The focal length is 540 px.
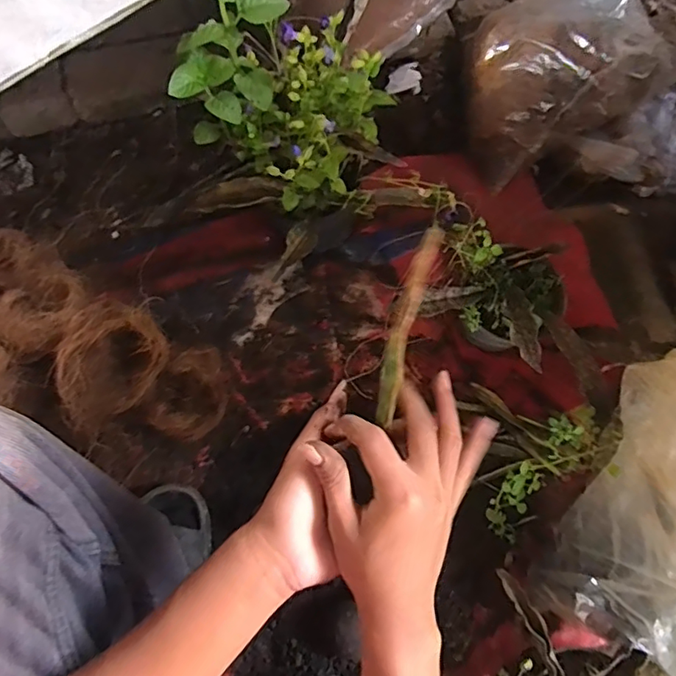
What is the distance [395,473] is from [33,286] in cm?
54.3

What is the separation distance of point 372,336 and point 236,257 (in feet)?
0.762

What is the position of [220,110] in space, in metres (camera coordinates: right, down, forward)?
(-0.126, -0.245, 0.577)

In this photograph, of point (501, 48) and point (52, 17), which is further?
point (501, 48)

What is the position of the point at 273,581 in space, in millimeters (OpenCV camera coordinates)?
(-40, 151, 332)

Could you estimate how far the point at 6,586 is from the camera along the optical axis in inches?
12.69

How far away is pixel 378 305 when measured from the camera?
2.550ft

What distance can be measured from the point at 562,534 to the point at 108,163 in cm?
84.2

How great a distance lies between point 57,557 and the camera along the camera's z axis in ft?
1.139

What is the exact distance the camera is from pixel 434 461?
0.338 metres

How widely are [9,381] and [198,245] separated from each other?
0.312m

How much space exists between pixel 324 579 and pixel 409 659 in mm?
67

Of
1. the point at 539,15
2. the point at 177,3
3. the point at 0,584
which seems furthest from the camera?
the point at 177,3

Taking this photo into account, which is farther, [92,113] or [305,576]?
[92,113]

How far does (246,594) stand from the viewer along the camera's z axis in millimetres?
330

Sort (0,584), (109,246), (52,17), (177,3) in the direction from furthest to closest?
(177,3) > (109,246) > (52,17) > (0,584)

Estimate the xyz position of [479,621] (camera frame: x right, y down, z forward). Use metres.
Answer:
(0.168, 0.339, 0.640)

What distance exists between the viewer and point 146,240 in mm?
816

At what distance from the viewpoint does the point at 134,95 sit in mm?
838

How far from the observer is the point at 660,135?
2.712 ft

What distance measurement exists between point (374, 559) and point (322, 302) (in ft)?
1.649

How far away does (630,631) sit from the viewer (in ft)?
1.751
